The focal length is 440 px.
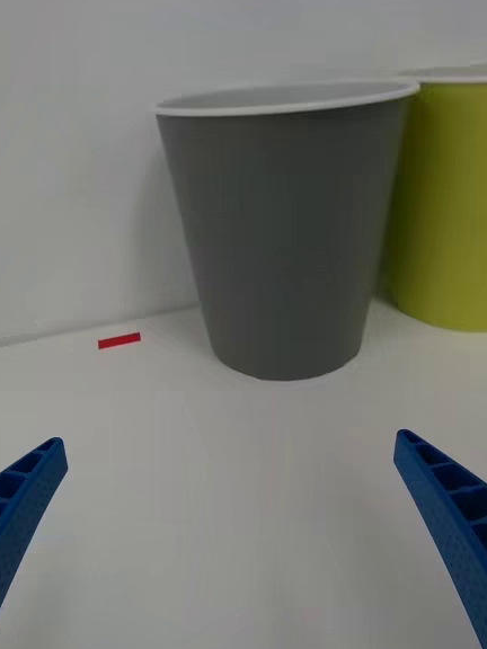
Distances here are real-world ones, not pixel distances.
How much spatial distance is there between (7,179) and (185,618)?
0.395 meters

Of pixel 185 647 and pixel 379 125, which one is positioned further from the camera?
pixel 379 125

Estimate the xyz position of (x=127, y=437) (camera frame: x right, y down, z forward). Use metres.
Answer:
(-0.094, 0.092, 0.359)

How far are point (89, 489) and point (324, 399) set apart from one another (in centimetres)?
20.0

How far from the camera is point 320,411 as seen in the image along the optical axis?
36.9 centimetres

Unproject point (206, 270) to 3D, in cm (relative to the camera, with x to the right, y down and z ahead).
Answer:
(-3.1, -4.6, 37.8)

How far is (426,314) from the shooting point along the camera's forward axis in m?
0.465

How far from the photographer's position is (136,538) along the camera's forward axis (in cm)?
28.1

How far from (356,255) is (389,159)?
7.3cm

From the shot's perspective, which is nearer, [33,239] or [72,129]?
[72,129]

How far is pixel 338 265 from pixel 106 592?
10.54 inches

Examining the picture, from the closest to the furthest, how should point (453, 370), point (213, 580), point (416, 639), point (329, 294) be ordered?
point (416, 639), point (213, 580), point (329, 294), point (453, 370)

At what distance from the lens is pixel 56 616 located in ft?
0.793

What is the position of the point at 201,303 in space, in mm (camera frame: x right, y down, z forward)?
(-41, -20, 429)

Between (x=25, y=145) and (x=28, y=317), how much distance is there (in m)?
0.183

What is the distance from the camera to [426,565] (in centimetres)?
25.3

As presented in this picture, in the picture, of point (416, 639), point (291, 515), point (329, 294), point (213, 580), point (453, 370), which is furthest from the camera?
point (453, 370)

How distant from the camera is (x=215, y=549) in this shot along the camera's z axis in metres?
0.271

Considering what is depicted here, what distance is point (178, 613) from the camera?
239mm

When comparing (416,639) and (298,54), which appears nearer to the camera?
(416,639)

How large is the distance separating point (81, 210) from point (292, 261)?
24.0 cm

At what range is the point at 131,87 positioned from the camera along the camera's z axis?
1.322 ft

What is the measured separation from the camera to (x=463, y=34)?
1.533 ft
